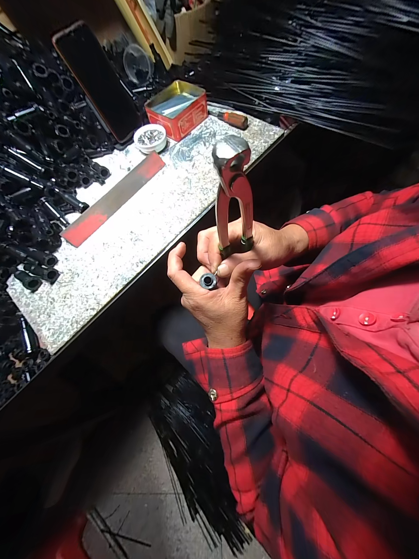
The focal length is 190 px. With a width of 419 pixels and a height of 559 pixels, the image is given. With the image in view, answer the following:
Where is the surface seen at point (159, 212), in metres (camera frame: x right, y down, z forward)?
(-0.100, -0.135, 0.392)

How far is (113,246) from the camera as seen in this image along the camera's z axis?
373mm

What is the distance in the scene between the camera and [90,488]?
841 mm

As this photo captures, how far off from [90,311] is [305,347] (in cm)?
32.8

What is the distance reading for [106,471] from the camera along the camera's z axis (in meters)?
0.875

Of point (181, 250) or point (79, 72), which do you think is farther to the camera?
point (79, 72)

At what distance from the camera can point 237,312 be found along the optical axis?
0.217 meters

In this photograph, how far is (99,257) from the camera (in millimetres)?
368

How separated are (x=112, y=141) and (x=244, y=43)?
1.312ft

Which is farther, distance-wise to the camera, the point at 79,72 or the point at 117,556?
the point at 117,556

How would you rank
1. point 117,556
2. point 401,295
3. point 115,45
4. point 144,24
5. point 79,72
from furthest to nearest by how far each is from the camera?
point 117,556 > point 115,45 > point 144,24 > point 79,72 > point 401,295

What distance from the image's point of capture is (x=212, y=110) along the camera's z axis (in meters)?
0.497

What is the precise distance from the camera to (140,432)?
0.943 metres

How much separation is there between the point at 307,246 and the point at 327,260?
0.123ft

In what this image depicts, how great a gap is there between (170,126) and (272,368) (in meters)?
0.517

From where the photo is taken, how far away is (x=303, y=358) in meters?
0.198

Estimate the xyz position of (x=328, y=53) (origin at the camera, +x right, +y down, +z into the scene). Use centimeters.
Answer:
(26.2, -49.6, 42.8)

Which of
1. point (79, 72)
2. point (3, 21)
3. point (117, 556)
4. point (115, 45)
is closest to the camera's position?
point (79, 72)

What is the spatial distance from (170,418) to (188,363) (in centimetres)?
64.8

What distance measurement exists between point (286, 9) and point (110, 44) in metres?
0.468

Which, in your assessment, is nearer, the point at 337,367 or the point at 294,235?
the point at 337,367

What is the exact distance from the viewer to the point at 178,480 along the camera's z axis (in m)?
0.859

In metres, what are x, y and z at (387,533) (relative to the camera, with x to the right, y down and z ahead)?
(0.094, 0.134, 0.103)
